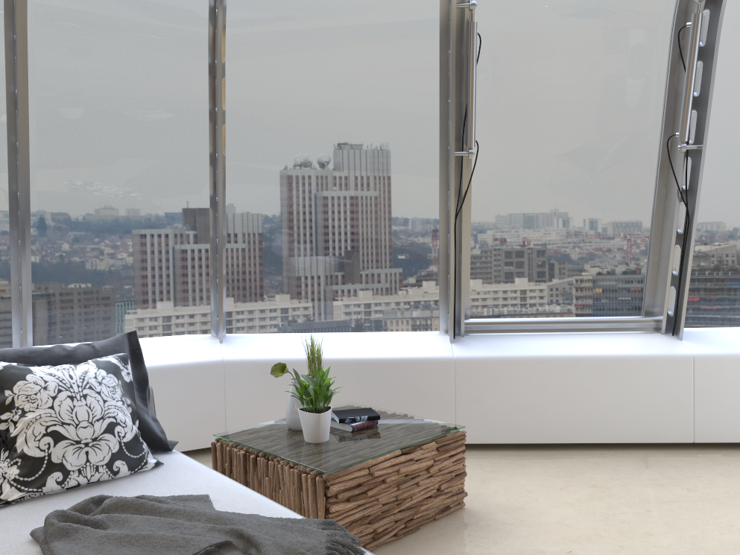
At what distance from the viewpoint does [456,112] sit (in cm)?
435

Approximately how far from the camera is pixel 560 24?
417 centimetres

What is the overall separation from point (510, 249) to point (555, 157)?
695mm

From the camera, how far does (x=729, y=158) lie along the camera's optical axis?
440 cm

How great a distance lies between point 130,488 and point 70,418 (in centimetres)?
36

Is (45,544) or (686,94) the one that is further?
(686,94)

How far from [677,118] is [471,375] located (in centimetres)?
212

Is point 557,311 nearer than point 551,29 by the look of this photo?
No

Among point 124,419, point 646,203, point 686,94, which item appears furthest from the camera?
point 646,203

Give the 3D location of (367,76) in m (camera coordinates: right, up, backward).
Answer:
(-0.02, 1.32, -4.33)

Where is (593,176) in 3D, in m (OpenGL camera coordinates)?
(1.51, 0.69, -4.47)

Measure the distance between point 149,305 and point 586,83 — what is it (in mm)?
3313

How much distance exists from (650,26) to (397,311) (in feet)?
8.20

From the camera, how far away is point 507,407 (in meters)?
4.36

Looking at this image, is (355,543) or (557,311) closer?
(355,543)

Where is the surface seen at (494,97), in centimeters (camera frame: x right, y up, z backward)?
(82, 119, -434)

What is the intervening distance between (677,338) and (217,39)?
358 centimetres

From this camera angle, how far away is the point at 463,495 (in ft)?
11.1

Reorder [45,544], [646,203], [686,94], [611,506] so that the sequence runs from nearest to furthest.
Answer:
[45,544] → [611,506] → [686,94] → [646,203]

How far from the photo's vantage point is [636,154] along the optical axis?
4418 mm

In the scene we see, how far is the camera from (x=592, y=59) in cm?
424

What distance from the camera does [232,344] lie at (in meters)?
4.66

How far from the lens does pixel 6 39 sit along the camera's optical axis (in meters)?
3.74
